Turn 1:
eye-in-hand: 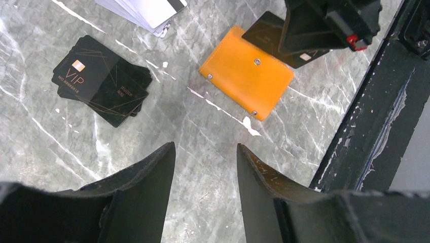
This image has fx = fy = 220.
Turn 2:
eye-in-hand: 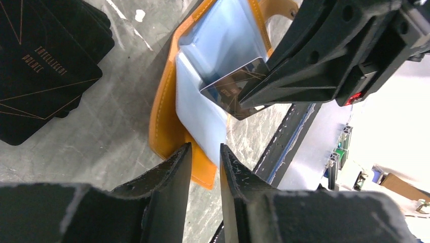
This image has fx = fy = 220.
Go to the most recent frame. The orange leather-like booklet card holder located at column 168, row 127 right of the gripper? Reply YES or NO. NO.
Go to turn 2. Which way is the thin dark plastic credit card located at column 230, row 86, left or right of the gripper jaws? Right.
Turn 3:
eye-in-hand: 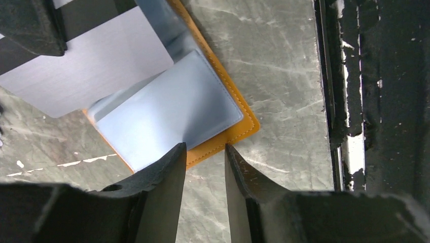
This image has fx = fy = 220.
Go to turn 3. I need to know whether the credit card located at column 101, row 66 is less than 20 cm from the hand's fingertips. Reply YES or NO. YES.
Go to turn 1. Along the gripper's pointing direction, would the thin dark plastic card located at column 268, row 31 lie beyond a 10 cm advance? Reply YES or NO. YES.
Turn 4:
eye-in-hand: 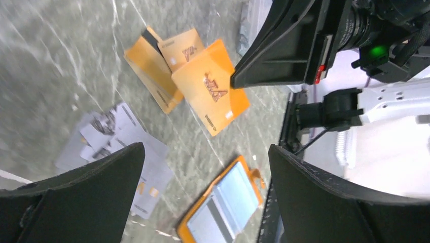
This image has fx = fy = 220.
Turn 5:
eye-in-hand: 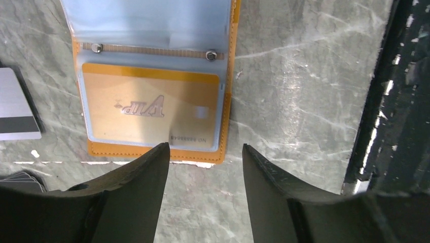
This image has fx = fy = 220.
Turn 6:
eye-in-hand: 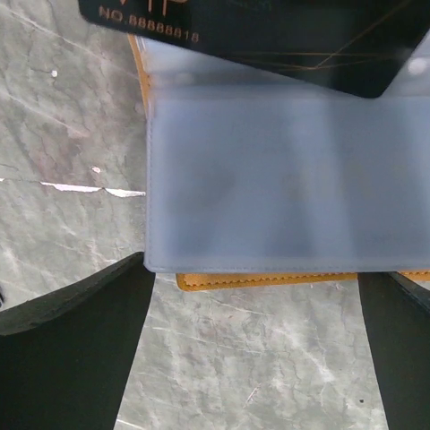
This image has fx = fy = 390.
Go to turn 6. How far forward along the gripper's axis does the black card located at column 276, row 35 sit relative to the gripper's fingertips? 2.4 cm.
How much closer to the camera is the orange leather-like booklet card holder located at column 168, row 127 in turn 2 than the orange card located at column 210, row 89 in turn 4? 6.1 cm.
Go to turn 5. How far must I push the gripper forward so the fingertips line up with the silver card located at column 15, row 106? 2.5 cm.
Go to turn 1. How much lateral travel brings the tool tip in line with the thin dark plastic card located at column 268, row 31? 6.3 cm to the right.
